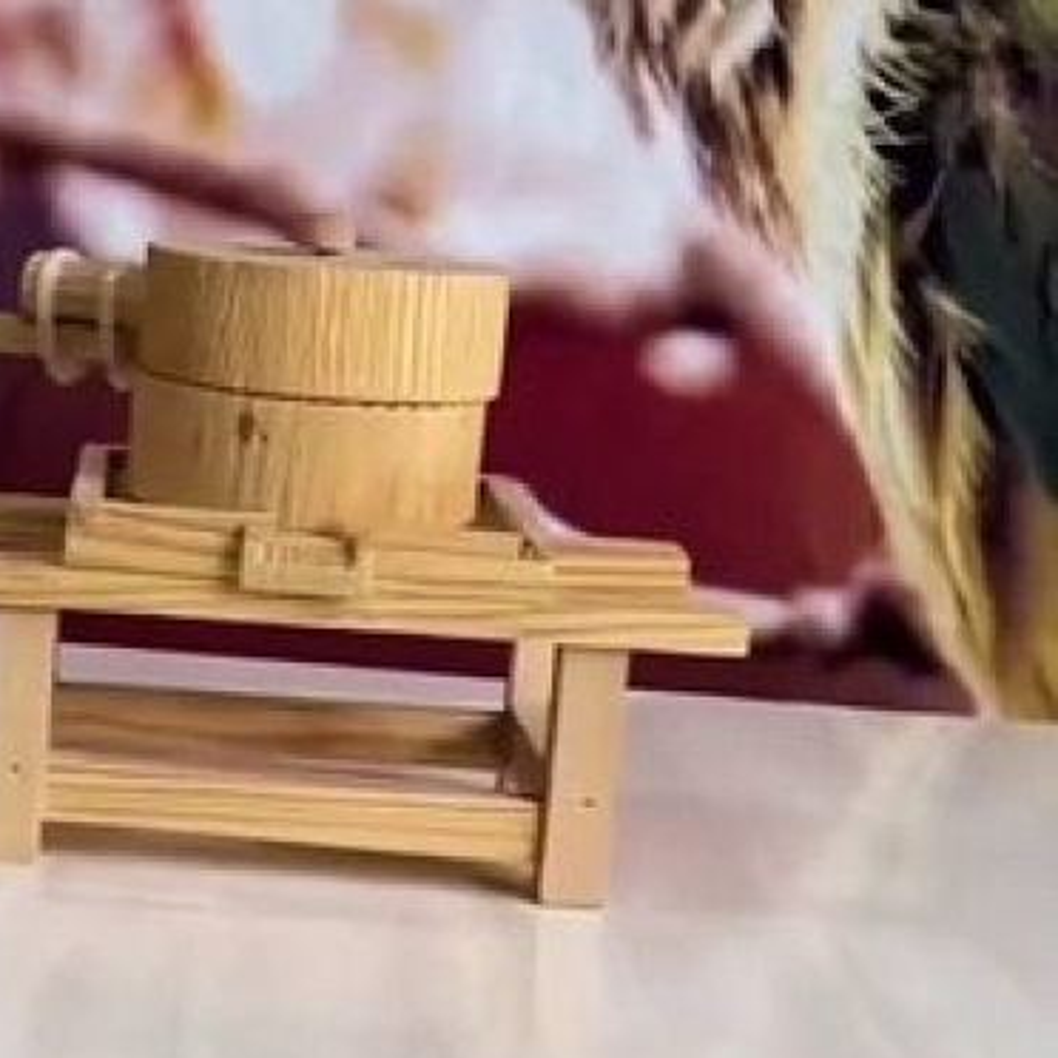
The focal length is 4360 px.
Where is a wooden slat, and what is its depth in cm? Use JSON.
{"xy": [305, 612], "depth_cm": 115.6}
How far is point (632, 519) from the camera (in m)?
1.51
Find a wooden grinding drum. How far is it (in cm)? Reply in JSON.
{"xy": [314, 388], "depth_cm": 115.8}
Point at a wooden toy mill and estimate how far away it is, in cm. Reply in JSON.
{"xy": [285, 533], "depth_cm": 115.5}
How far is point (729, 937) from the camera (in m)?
1.15
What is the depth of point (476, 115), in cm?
148.7
